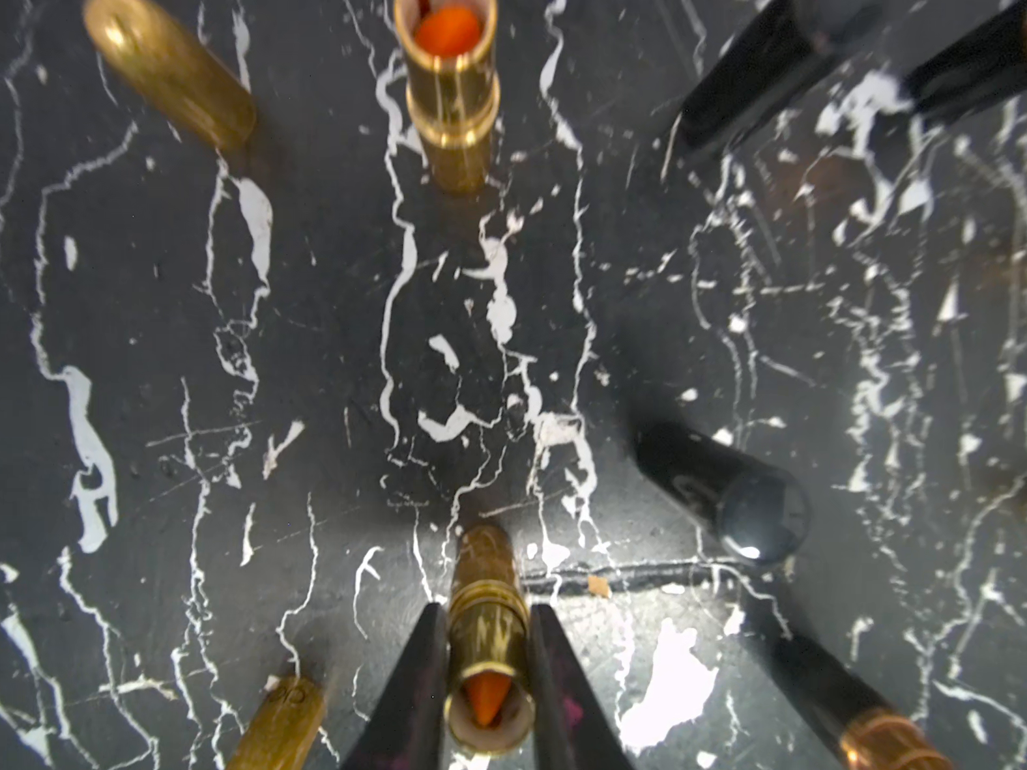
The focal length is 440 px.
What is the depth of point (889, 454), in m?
0.14
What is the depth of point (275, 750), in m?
0.12
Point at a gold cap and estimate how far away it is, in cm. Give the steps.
Pixel: (144, 42)
Endpoints: (143, 95), (196, 38)
Apparent size = √((196 - 143)² + (95 - 38)²) = 78 px
Actual size ≈ 1.7 cm
Distance = focal length × actual size / apparent size = 440 × 1.7 / 78 = 9.6 cm
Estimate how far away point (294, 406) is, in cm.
13.0
